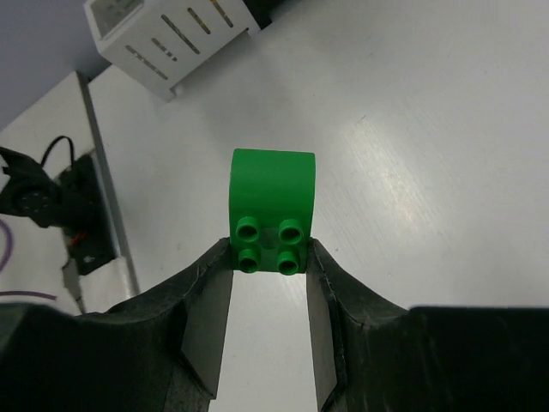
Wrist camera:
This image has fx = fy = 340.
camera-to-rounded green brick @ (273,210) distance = 12.8 cm
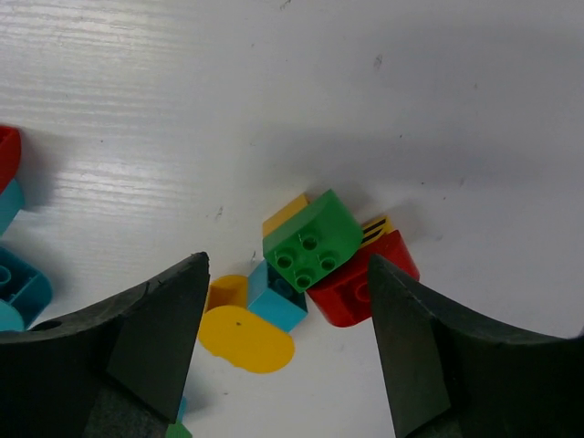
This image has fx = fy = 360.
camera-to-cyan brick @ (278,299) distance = 20.4 cm
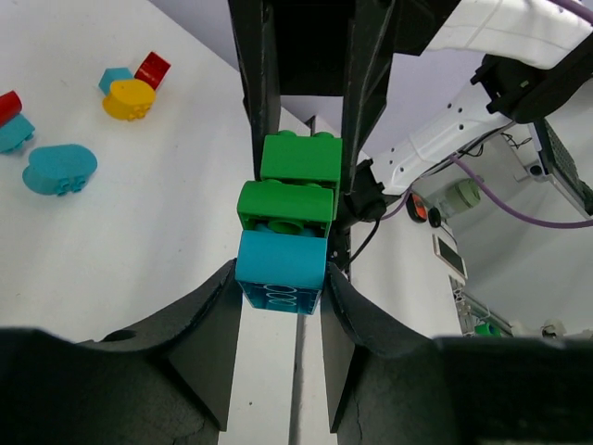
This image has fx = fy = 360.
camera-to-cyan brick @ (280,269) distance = 12.6 cm
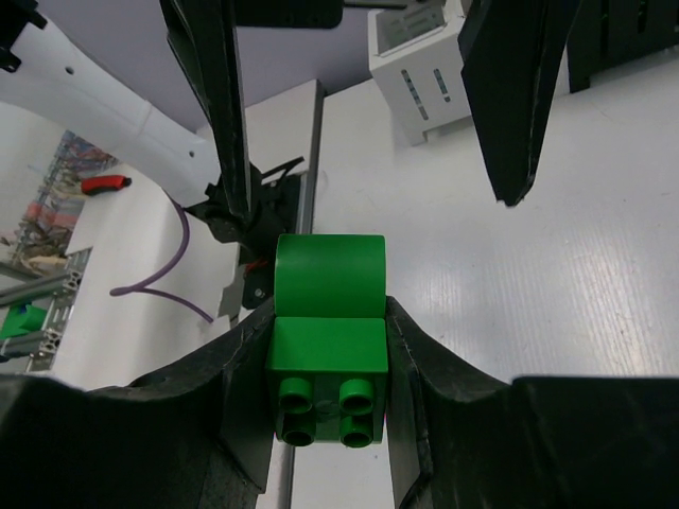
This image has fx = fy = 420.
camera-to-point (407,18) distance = 47.2 cm
